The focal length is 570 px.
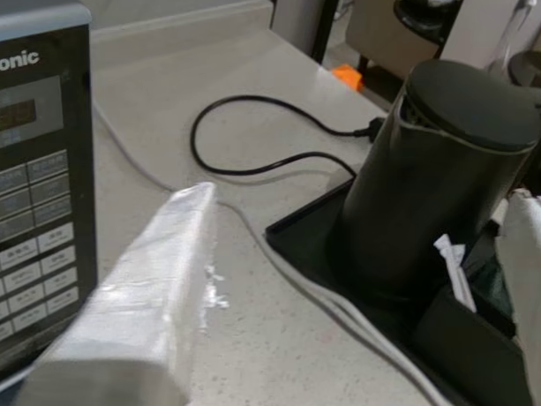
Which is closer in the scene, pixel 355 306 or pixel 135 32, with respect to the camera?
pixel 355 306

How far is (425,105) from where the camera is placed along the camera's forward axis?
16.76 inches

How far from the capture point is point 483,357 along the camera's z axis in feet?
1.452

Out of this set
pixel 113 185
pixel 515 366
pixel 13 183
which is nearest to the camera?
pixel 13 183

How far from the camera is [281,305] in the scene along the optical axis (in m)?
0.519

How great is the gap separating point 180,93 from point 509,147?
1.524ft

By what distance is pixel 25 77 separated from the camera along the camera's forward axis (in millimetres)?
254

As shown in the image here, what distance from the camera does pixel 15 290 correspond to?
12.76 inches

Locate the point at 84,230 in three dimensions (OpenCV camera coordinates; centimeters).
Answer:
(-10.7, 1.6, 33.4)

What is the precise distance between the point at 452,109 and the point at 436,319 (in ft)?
0.567

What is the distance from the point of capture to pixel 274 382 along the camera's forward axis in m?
0.458

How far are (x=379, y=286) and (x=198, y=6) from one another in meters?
0.524

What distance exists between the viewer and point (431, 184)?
1.424 ft

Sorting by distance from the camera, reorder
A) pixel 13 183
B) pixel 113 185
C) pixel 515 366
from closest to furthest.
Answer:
pixel 13 183
pixel 515 366
pixel 113 185

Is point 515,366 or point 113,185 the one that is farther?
point 113,185

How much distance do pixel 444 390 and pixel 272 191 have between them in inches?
11.14

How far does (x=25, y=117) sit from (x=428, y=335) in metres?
0.360

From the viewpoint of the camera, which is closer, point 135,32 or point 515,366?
point 515,366

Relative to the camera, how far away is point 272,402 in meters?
0.443

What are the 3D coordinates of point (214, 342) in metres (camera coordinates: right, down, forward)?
(-0.047, 0.119, 0.479)

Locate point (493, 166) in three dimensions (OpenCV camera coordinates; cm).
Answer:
(16.7, -2.7, 41.5)

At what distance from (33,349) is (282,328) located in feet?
0.692

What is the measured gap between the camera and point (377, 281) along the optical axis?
0.515 meters
